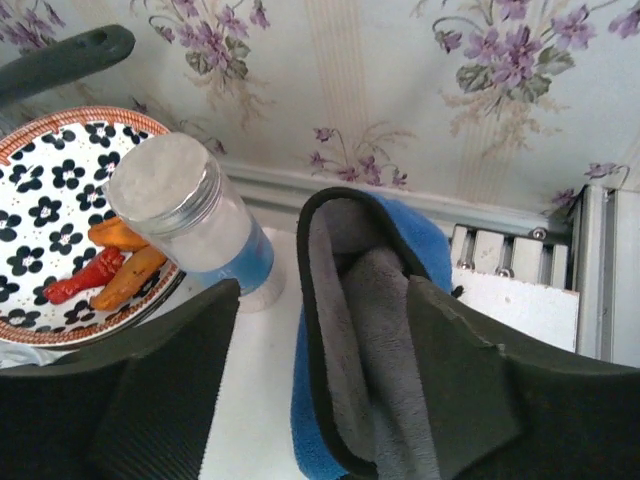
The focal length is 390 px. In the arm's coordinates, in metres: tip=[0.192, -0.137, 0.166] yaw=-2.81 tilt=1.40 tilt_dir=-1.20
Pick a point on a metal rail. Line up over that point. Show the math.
Metal rail: pixel (540, 269)
Where the gripper would land: (326, 318)
Offset right in the image: about 0.141 m
Offset up in the image: about 0.076 m
Image right, in the arm's axes = (cos(yaw), sin(yaw)) = (cos(-2.81), sin(-2.81)) = (-0.946, -0.326)
Image up, in the arm's axes = (-sin(yaw), cos(yaw)) = (0.326, -0.946)
Move = offset right * image right + offset up * image up = 0.141 * (-0.946, -0.326) + 0.076 * (0.326, -0.946) = (-0.109, -0.118) m
New position = tip + move = (0.192, -0.137) + (-0.109, -0.118) = (0.083, -0.255) m
Length of the move = sqrt((-0.109)^2 + (-0.118)^2) = 0.161 m
Lined up before the move (within 0.02 m)? 0.161 >= 0.02, so no
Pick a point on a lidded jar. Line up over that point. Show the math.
Lidded jar: pixel (191, 215)
Where the gripper would land: (326, 318)
Offset right in the image: about -0.065 m
Offset up in the image: about 0.051 m
Image right, in the arm's axes = (cos(yaw), sin(yaw)) = (cos(-2.81), sin(-2.81)) = (-0.946, -0.326)
Image up, in the arm's axes = (-sin(yaw), cos(yaw)) = (0.326, -0.946)
Move = offset right * image right + offset up * image up = -0.065 * (-0.946, -0.326) + 0.051 * (0.326, -0.946) = (0.078, -0.027) m
New position = tip + move = (0.192, -0.137) + (0.078, -0.027) = (0.270, -0.164) m
Length of the move = sqrt(0.078^2 + (-0.027)^2) = 0.083 m
Lined up before the move (within 0.02 m)? 0.083 >= 0.02, so no
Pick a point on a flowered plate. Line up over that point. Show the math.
Flowered plate: pixel (60, 200)
Where the gripper would land: (326, 318)
Offset right in the image: about -0.252 m
Offset up in the image: about 0.143 m
Image right, in the arm's axes = (cos(yaw), sin(yaw)) = (cos(-2.81), sin(-2.81)) = (-0.946, -0.326)
Image up, in the arm's axes = (-sin(yaw), cos(yaw)) = (0.326, -0.946)
Move = offset right * image right + offset up * image up = -0.252 * (-0.946, -0.326) + 0.143 * (0.326, -0.946) = (0.285, -0.053) m
New position = tip + move = (0.192, -0.137) + (0.285, -0.053) = (0.477, -0.190) m
Length of the move = sqrt(0.285^2 + (-0.053)^2) = 0.290 m
Lined up before the move (within 0.02 m)? 0.290 >= 0.02, so no
